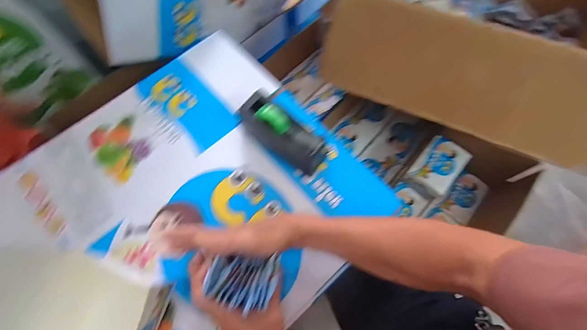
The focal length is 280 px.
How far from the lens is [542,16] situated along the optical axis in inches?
26.08

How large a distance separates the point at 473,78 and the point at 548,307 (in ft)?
1.320

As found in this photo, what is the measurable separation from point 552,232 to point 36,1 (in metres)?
1.730

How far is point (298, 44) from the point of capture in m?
0.938

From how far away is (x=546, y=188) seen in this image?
1.055 meters

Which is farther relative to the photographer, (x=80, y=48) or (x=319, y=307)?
(x=80, y=48)

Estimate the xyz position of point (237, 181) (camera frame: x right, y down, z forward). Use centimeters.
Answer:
(-9.5, 2.8, 46.6)

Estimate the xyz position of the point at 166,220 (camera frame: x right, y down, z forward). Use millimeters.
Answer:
(-204, 90, 443)

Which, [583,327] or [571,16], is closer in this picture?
[583,327]

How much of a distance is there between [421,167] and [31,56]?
3.388 ft

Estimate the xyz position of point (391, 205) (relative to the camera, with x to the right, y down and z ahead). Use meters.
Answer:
(0.158, 0.065, 0.444)

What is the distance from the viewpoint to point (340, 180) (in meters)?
0.458

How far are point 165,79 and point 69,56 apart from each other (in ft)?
1.308

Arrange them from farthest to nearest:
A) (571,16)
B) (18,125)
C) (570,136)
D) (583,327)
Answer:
1. (18,125)
2. (571,16)
3. (570,136)
4. (583,327)

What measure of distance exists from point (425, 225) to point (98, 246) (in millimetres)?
442

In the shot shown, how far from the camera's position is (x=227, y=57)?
1.842 feet

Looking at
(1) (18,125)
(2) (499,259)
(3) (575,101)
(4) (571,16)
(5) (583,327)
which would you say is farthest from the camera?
(1) (18,125)

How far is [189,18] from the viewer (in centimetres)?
62.0

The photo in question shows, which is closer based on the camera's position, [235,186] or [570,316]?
[570,316]

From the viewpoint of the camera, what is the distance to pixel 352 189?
452 millimetres

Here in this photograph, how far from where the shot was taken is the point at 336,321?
508 mm

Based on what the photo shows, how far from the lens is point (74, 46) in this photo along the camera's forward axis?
2.396 feet

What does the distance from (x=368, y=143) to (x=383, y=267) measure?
46.1 cm
